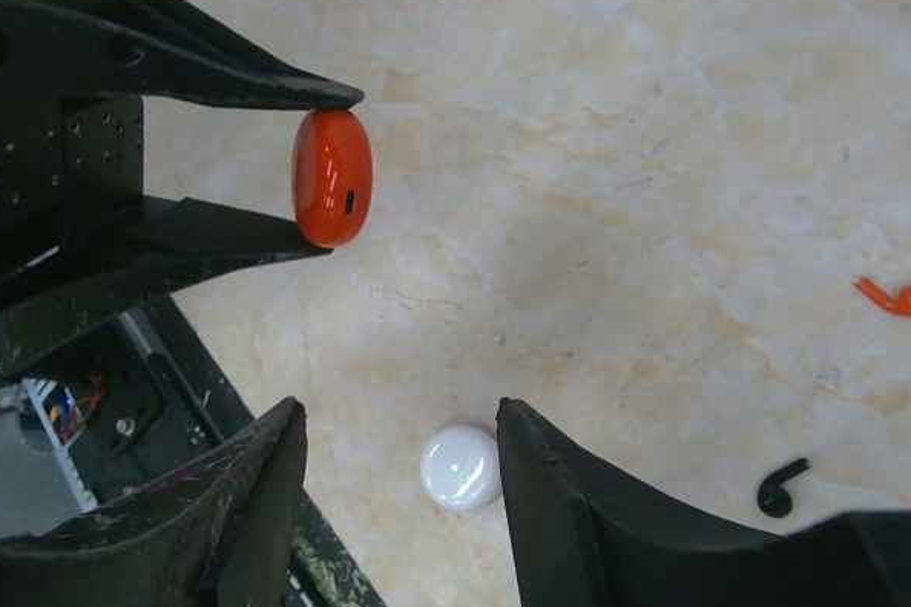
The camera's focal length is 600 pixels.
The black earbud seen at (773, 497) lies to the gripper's right.
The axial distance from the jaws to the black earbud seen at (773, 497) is 1.6 inches.
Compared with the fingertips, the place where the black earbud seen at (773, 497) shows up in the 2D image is lower.
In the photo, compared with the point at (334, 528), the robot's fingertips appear higher.
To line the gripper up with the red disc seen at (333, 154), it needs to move 0.9 inches left.
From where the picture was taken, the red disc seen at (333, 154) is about 7.6 inches away.
